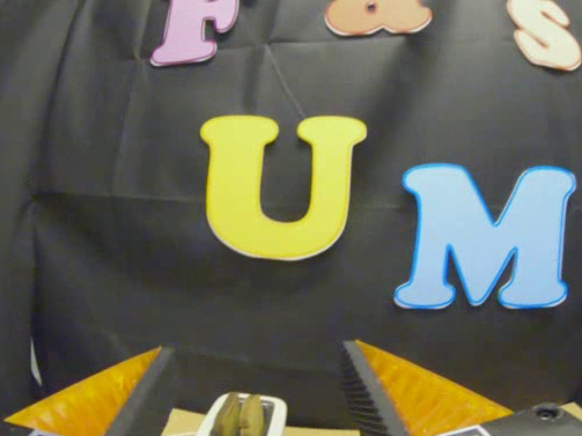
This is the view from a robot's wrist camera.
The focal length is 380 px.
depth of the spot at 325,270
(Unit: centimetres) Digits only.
72.5

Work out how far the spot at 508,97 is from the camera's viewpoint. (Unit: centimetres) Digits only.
65.7

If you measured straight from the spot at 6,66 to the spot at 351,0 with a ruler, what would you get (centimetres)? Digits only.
92.9

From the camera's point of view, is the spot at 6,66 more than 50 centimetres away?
Yes

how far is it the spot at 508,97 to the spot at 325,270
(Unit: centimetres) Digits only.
57.0

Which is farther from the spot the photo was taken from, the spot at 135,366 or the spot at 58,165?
spot at 58,165

